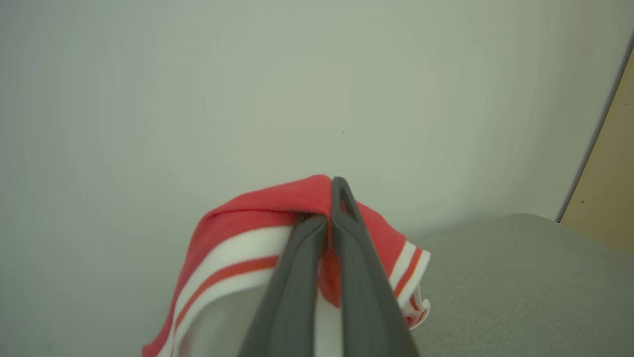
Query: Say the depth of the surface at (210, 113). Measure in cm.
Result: Maybe 36.6 centimetres.
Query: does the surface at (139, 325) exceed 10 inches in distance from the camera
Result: Yes.
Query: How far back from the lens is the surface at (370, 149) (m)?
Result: About 0.495 metres.
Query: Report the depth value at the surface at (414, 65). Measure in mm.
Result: Estimated at 435 millimetres.
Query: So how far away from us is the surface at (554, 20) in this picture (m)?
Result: About 0.486 metres from the camera.
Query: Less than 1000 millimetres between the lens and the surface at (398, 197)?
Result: Yes.
